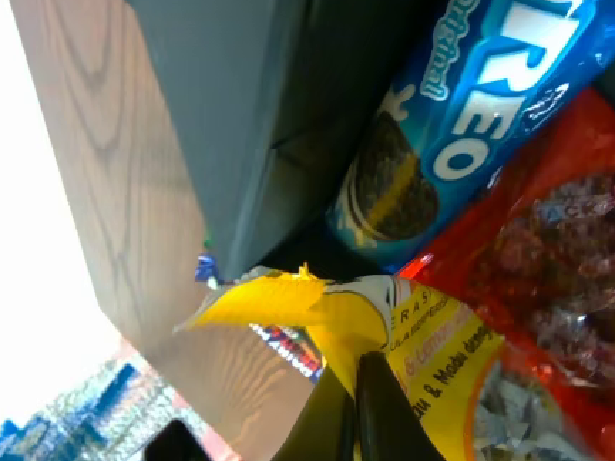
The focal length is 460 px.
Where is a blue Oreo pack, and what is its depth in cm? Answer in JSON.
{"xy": [535, 26], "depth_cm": 10.8}
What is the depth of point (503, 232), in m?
0.15
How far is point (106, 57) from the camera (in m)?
0.32
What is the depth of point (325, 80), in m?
0.12
